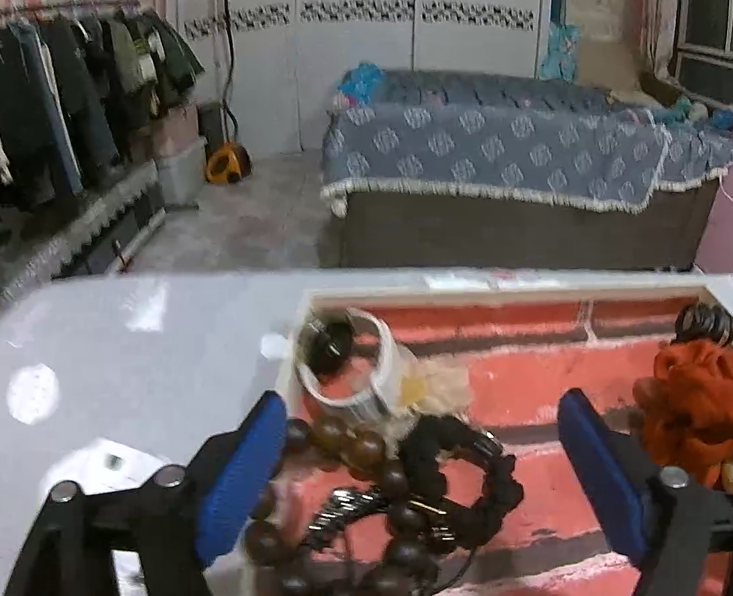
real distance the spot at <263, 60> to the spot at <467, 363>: 130.3 inches.
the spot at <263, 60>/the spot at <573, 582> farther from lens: The spot at <263, 60>.
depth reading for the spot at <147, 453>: 8.3 inches.
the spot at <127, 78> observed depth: 57.5 inches.
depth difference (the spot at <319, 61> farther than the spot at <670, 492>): 109.1 inches.
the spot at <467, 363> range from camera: 10.4 inches.
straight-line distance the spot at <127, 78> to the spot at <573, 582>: 83.6 inches.
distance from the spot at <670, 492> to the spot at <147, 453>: 9.9 inches.
